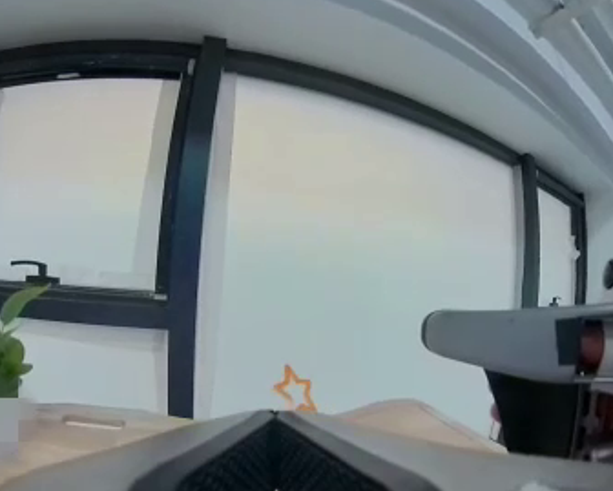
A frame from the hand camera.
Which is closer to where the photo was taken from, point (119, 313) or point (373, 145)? point (119, 313)
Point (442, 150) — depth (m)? 1.172 meters
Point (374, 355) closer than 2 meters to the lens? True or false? true
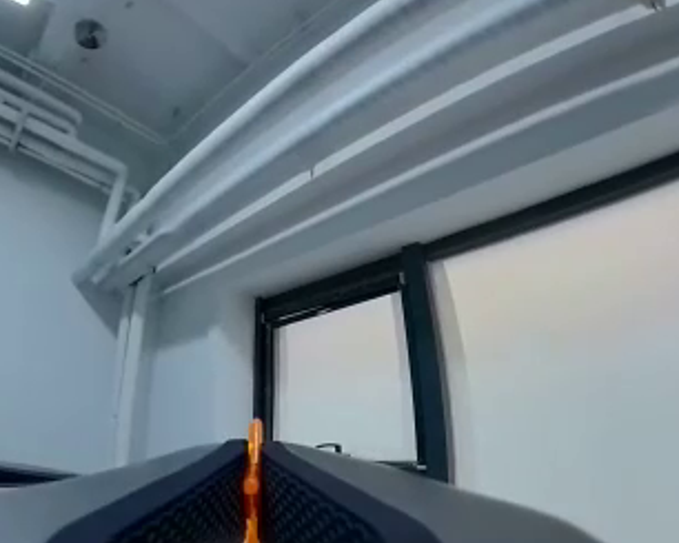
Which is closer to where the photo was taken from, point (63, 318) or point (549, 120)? point (549, 120)
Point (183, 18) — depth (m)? 1.589 meters
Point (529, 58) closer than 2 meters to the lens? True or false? true
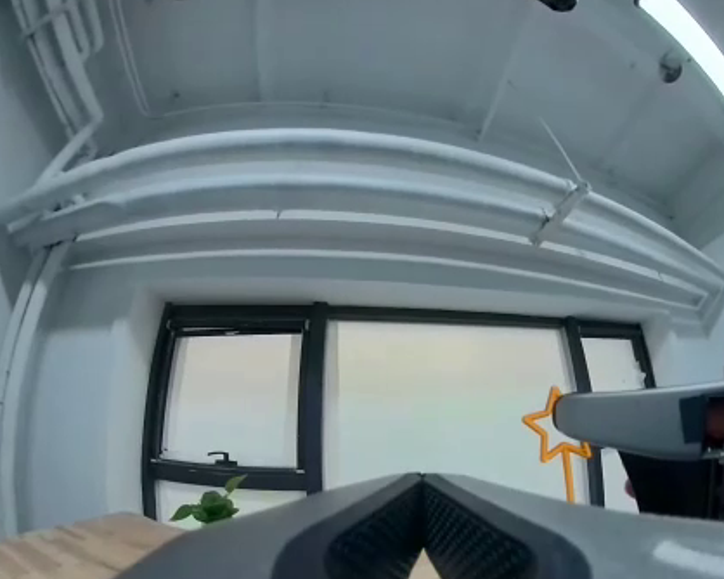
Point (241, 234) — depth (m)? 1.289 meters
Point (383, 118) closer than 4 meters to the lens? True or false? true
